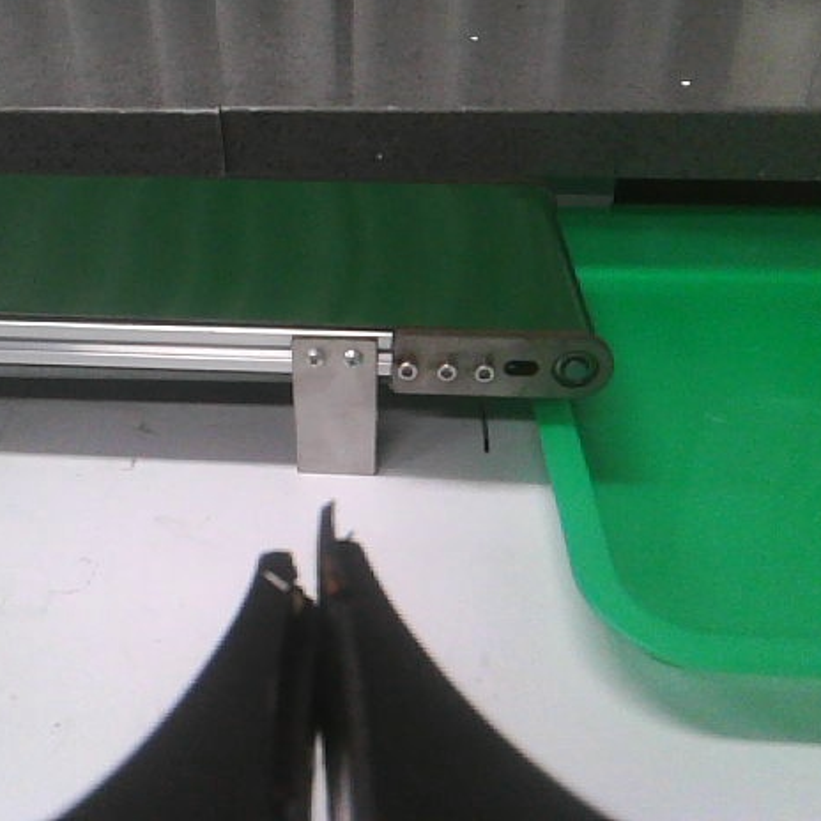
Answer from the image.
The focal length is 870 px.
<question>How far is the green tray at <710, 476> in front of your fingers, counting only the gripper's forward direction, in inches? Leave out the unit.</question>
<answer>8.8</answer>
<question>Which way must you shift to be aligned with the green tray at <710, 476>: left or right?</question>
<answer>right</answer>
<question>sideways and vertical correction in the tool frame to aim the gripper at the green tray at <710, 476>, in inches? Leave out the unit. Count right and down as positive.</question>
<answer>[6.5, 3.7]</answer>
